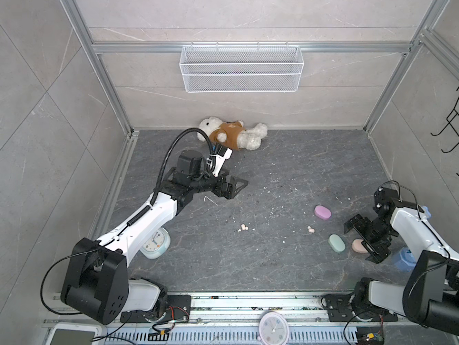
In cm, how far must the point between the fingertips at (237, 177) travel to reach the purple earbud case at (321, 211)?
36.2
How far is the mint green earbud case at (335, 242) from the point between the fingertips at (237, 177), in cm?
40.8
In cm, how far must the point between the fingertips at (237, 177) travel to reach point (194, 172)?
18.9
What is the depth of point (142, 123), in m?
1.245
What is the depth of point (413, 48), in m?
0.931
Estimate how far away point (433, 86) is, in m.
0.874
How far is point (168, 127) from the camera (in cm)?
126.4
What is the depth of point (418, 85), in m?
0.961
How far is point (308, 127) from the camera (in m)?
1.256
